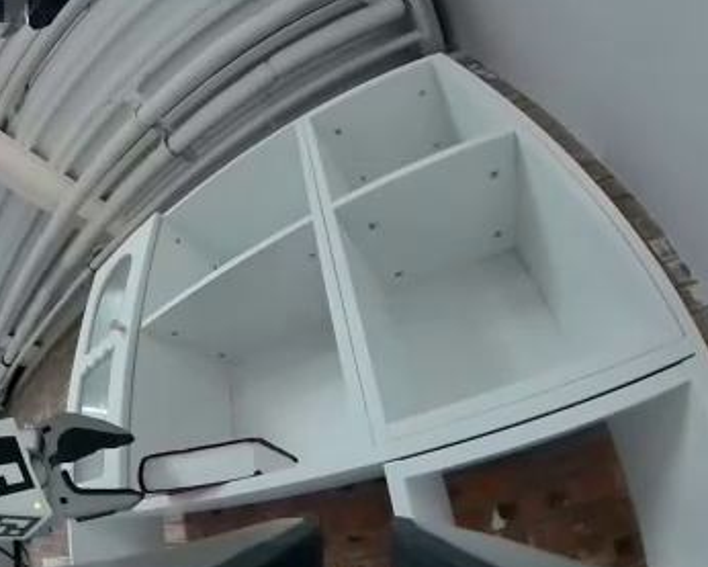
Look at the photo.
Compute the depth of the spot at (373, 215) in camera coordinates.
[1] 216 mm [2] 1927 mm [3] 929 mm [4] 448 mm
[4]

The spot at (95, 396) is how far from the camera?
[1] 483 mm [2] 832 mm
[1]

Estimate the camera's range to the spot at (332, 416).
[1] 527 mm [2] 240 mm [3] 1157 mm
[1]

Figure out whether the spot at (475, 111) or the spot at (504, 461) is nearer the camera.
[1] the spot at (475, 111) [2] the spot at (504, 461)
[2]

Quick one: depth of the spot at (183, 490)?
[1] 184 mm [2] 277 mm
[2]

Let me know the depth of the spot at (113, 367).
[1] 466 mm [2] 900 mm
[1]

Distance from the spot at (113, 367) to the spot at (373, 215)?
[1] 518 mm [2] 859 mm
[1]

